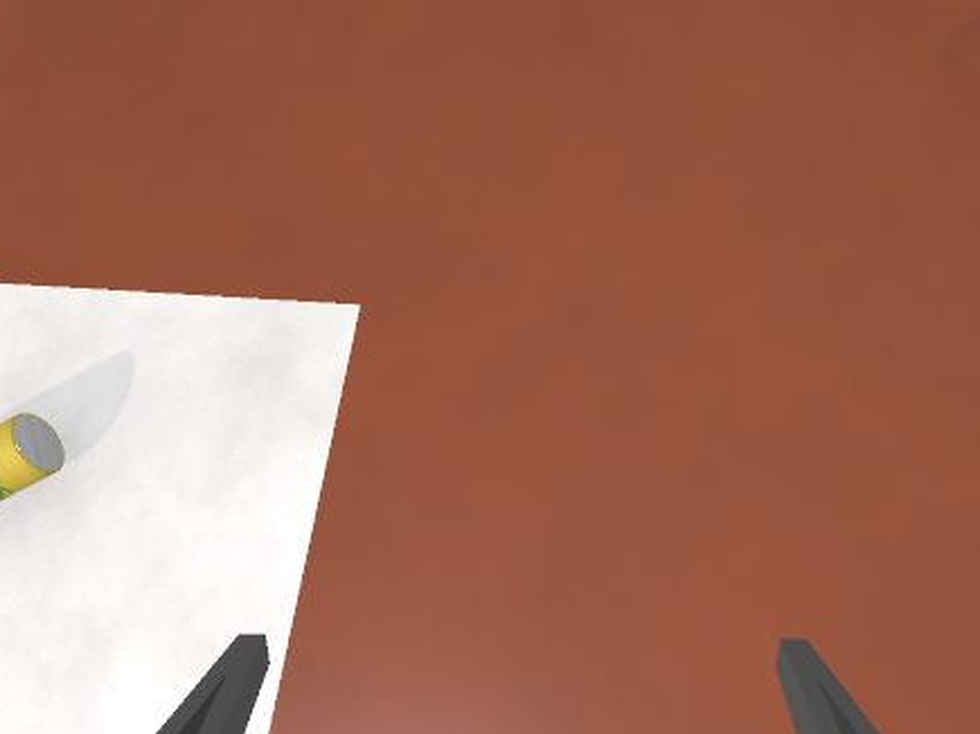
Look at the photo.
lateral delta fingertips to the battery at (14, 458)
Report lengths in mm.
left 190mm
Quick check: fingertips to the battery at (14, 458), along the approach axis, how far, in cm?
roughly 14.9cm
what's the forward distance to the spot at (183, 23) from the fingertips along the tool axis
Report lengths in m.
roughly 0.307m
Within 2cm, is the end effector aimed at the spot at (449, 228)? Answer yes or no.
no
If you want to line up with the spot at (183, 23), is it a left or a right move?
left
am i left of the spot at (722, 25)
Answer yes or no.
yes
